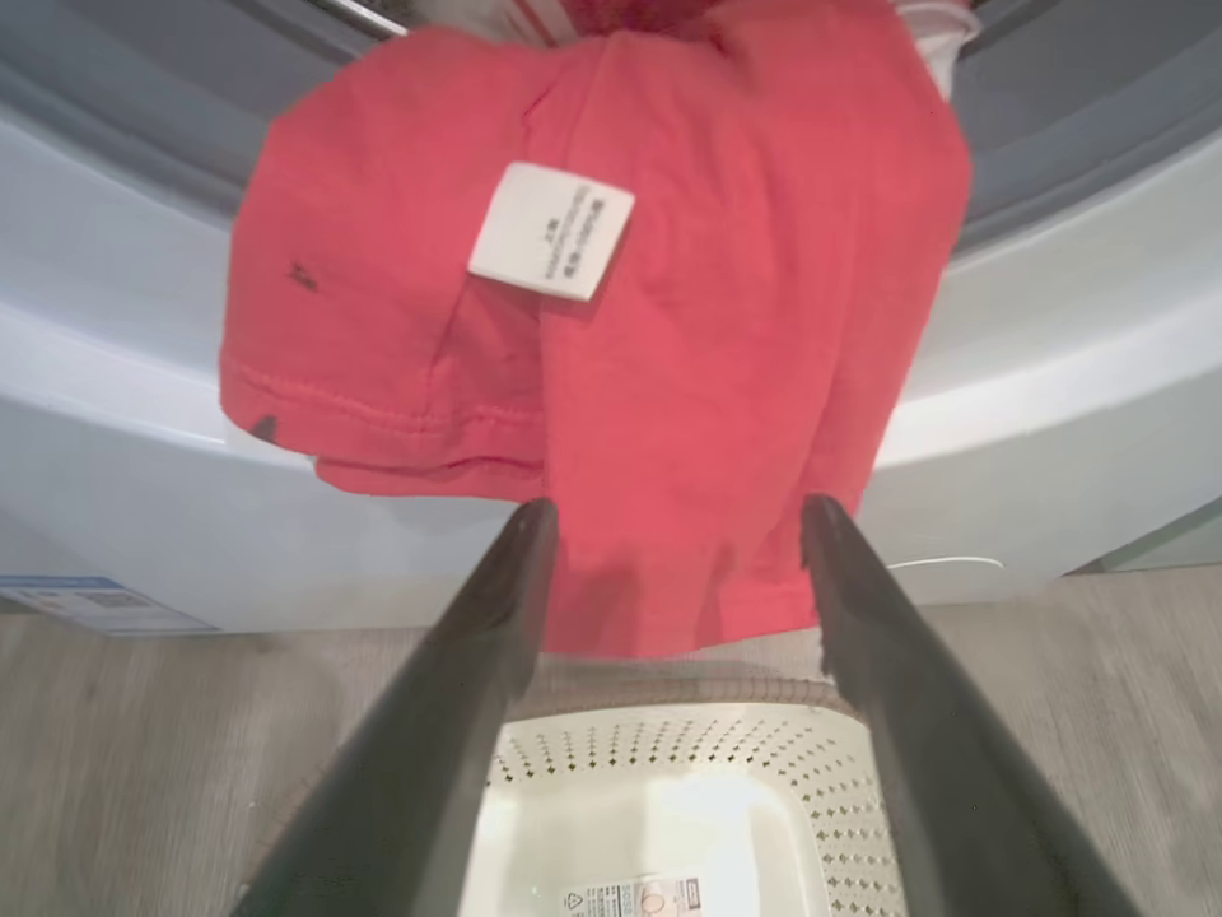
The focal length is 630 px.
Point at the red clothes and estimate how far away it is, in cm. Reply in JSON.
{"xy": [649, 319], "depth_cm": 14.8}
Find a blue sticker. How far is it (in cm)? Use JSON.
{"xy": [91, 600], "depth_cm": 32.0}
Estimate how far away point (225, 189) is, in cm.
13.6
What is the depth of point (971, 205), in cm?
15.6
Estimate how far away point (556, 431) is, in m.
0.15
